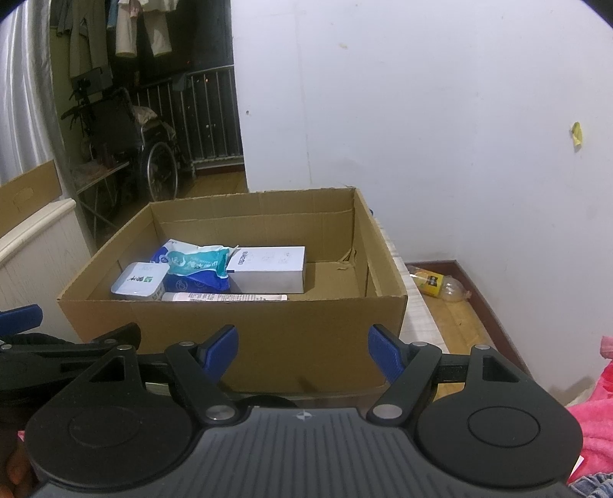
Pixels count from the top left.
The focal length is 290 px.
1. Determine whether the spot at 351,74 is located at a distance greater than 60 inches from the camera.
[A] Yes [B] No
B
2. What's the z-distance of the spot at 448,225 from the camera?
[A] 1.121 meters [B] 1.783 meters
A
